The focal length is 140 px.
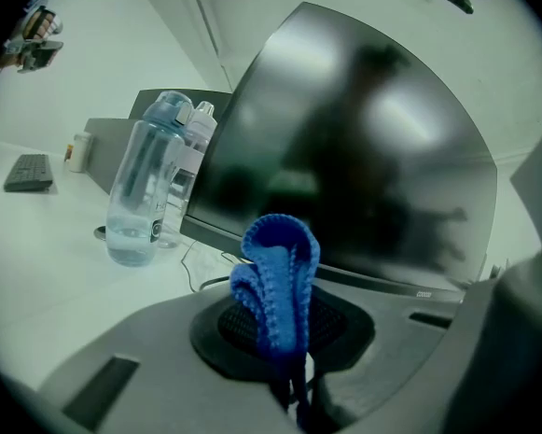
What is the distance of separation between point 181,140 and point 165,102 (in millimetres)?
61

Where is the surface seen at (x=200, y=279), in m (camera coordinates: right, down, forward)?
(-0.105, 0.093, 0.189)

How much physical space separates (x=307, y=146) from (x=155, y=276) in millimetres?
248

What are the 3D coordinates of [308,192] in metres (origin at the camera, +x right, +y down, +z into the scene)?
(0.034, -0.022, 0.125)

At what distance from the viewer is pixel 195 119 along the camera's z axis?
20.2 cm

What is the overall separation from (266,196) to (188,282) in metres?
0.17

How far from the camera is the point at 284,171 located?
12.3cm

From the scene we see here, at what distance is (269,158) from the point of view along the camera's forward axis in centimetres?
12.2

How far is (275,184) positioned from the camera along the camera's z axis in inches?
4.94

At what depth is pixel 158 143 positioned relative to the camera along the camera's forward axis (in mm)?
146

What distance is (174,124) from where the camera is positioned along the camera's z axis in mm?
149

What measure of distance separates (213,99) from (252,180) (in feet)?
1.62

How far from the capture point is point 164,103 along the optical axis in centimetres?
13.2

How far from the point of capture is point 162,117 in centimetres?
13.4

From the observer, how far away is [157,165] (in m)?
0.16

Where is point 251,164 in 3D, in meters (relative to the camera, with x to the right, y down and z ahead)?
(-0.018, -0.048, 0.124)
